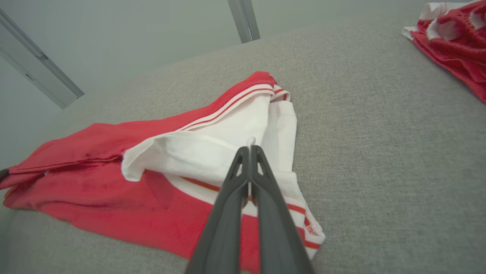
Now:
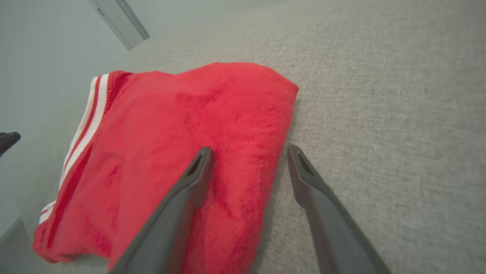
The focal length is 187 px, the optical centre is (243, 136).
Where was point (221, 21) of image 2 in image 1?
[141, 77]
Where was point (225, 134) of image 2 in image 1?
[133, 139]
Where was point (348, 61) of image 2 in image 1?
[202, 94]
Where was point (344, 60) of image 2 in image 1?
[201, 94]
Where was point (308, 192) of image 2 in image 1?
on the gripper
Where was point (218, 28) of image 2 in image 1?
[139, 82]
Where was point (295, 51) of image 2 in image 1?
[180, 92]
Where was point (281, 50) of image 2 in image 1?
[173, 93]
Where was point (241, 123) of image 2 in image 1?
[141, 132]
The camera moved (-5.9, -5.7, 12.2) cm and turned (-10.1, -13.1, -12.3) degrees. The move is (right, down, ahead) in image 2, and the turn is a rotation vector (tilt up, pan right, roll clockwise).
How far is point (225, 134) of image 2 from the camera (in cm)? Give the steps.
Match in image 1: (133, 139)
Lens distortion: small
Corrected for the turn = (133, 139) rotated by (10.1, 13.1, 12.3) degrees = (188, 90)
Shift in y = 90 − 134 = -44 px
Pixels from centre = 90 − 136 = -46 px
Depth = (focal length × move down − pixels from centre × move ahead) ÷ shift = (187 × (-5.7) − (-46) × 12.2) ÷ (-44) = (-1065.9 − (-561.2)) ÷ (-44) = -504.7 ÷ (-44) = 11.5 cm
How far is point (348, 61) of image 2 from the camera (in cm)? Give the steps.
Match in image 1: (202, 94)
Lens distortion: small
Corrected for the turn = (202, 94) rotated by (10.1, 13.1, 12.3) degrees = (258, 55)
Shift in x = 258 − 348 = -90 px
Pixels from centre = 258 − 243 = 15 px
Depth = (focal length × move right − pixels from centre × move ahead) ÷ shift = (187 × (-5.9) − 15 × 12.2) ÷ (-90) = (-1103.3 − 183) ÷ (-90) = -1286.3 ÷ (-90) = 14.3 cm
